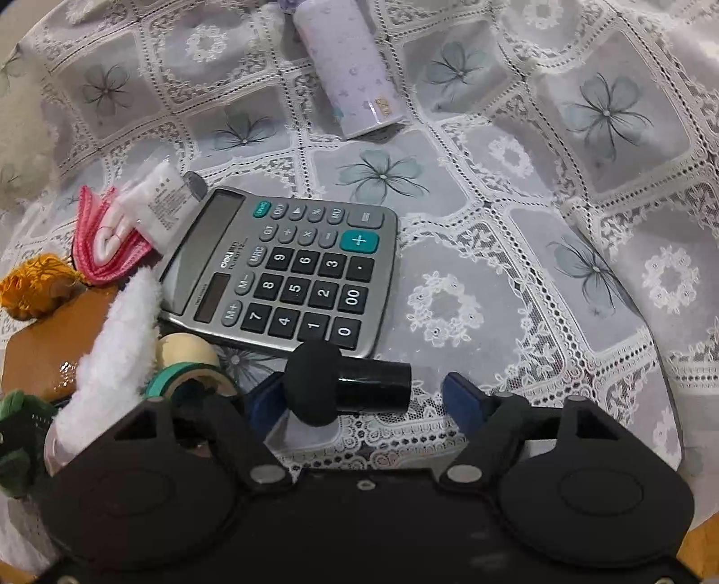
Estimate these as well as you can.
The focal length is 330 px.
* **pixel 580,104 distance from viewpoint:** 19.0 cm
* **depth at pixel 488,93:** 26.7 cm
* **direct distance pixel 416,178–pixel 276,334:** 16.2 cm
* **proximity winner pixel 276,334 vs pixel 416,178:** pixel 276,334
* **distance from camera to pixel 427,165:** 25.8 cm
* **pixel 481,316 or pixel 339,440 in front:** pixel 339,440
